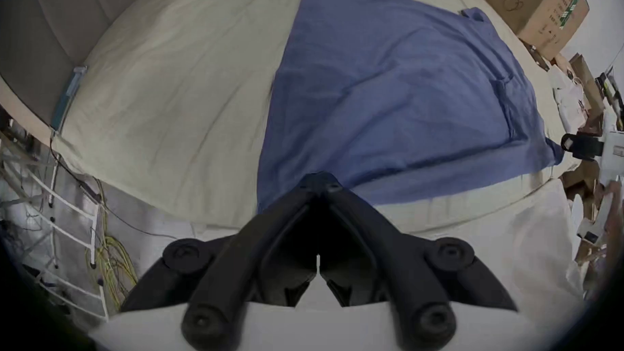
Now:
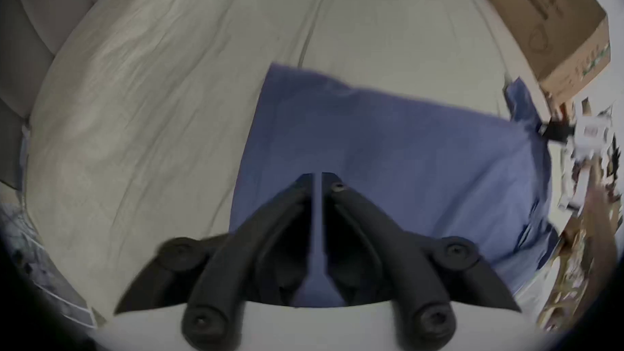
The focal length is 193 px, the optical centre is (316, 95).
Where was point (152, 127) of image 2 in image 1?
[226, 28]
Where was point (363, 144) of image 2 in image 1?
[350, 30]
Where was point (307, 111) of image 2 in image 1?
[317, 17]
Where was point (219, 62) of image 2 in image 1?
[265, 2]
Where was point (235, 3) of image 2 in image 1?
out of view
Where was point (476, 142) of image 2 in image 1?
[438, 44]
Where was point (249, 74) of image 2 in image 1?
[283, 5]
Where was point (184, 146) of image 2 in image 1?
[248, 32]
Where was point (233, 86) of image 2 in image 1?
[275, 10]
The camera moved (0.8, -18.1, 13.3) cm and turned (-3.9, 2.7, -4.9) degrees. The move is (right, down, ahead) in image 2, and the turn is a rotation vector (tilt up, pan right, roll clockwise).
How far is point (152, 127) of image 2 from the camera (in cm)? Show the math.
Same point in image 1: (226, 28)
Lens distortion: too large to triangulate
Depth by eye ~ 14.7 cm
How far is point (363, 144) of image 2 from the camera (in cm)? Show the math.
Same point in image 1: (350, 30)
Lens distortion: small
Corrected for the turn = (350, 30) rotated by (3.9, -2.7, 4.9) degrees = (348, 18)
Disparity in y = 18 - 144 = -126 px
Pixels from centre = 18 - 95 = -77 px
Depth = (focal length * move down - pixels from centre * move ahead) / disparity = (193 * (-18.1) - (-77) * 13.3) / (-126) = (-3493.3 - (-1024.1)) / (-126) = -2469.2 / (-126) = 19.6 cm
